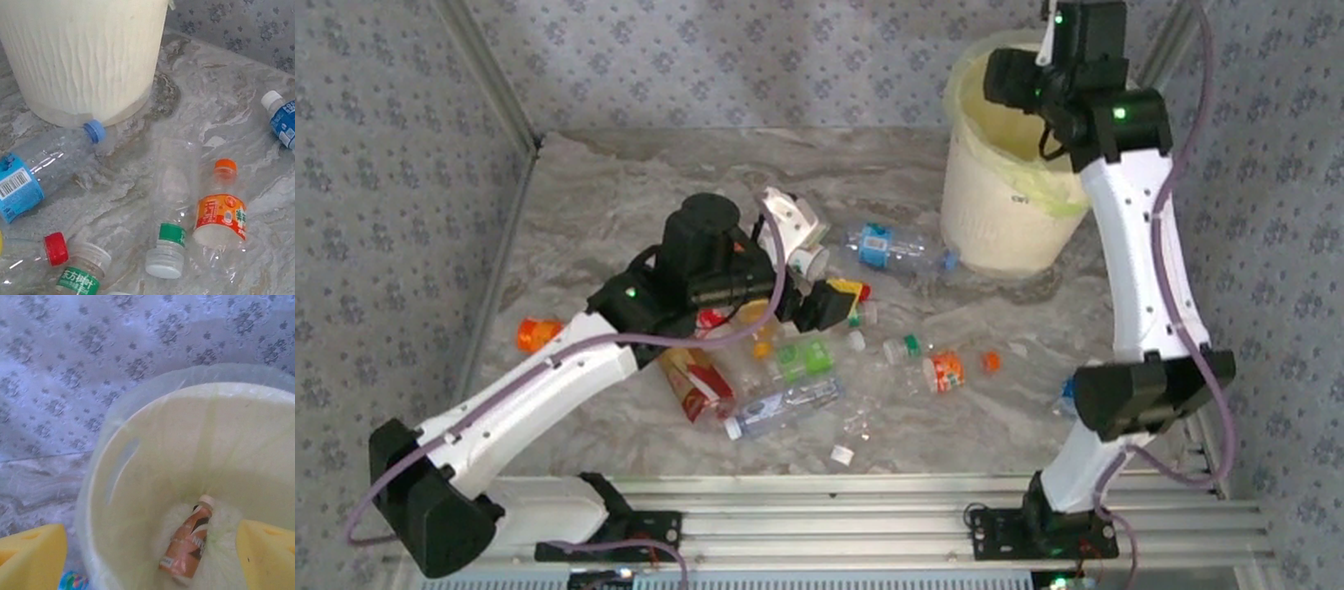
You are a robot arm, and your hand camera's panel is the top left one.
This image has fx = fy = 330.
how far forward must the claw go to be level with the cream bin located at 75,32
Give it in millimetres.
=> Around 289 millimetres forward.
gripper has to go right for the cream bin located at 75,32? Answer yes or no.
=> No
